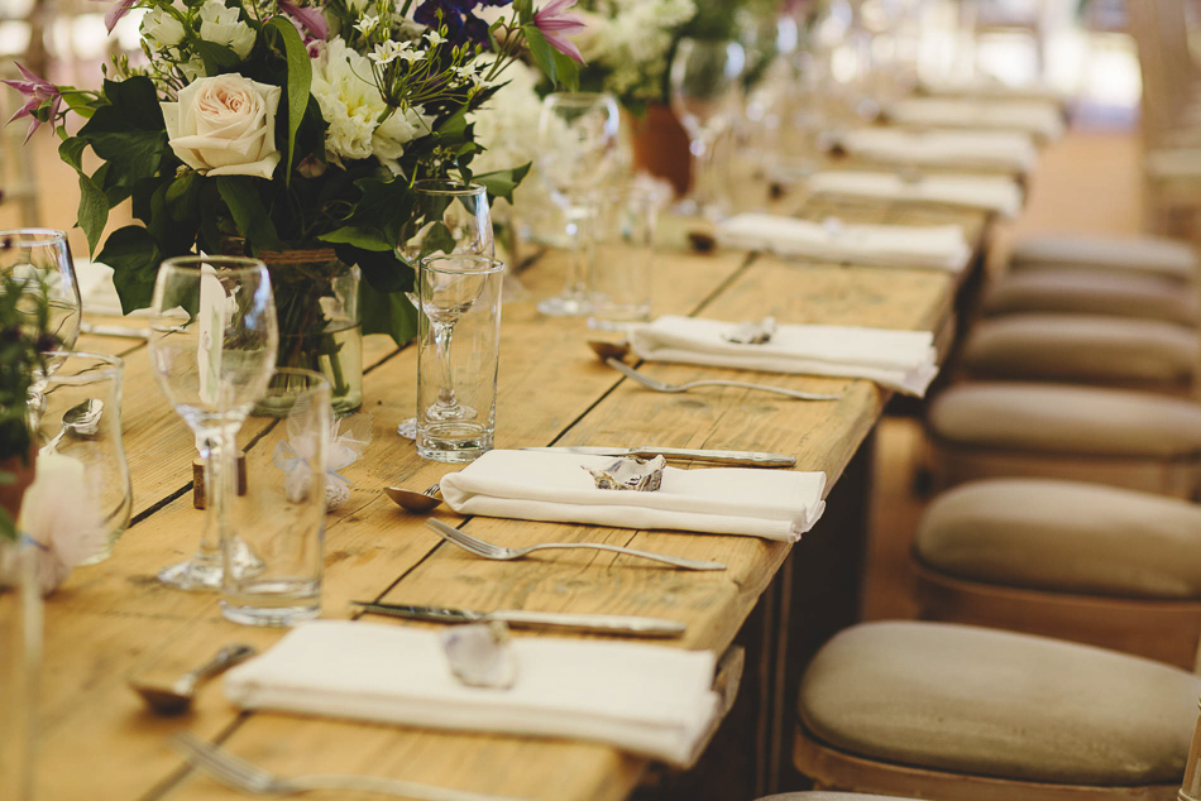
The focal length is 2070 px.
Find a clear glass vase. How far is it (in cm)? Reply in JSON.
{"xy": [317, 324], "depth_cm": 143.5}
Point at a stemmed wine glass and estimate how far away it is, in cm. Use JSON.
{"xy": [213, 378], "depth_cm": 113.0}
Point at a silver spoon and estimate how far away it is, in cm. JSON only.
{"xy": [188, 681], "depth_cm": 105.2}
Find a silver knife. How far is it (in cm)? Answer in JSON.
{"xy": [527, 619], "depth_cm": 112.6}
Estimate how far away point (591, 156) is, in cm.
191.3
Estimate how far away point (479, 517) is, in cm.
129.3
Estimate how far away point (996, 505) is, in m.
1.903
